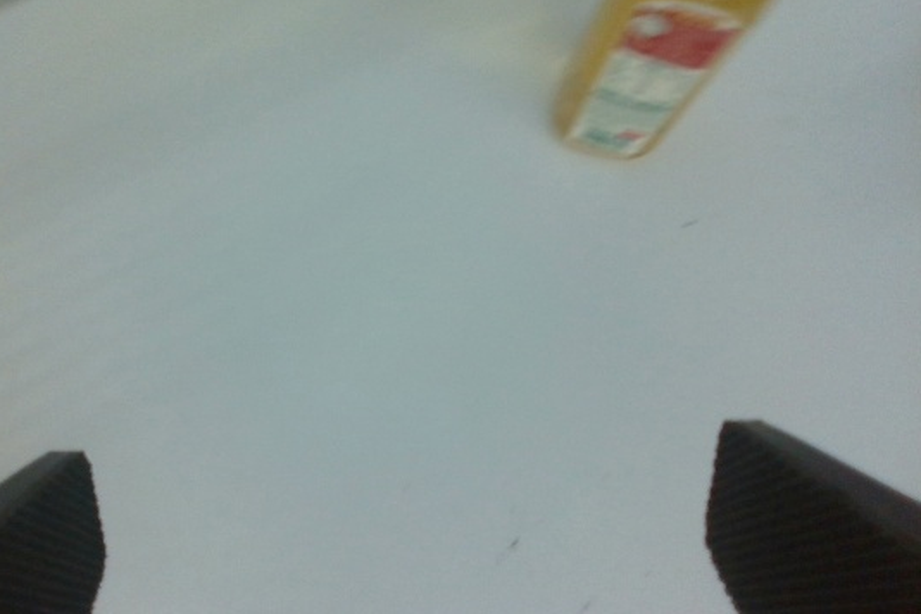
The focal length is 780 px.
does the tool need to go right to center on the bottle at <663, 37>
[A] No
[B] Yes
[B] Yes
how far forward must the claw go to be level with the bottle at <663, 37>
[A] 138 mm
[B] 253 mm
[B] 253 mm
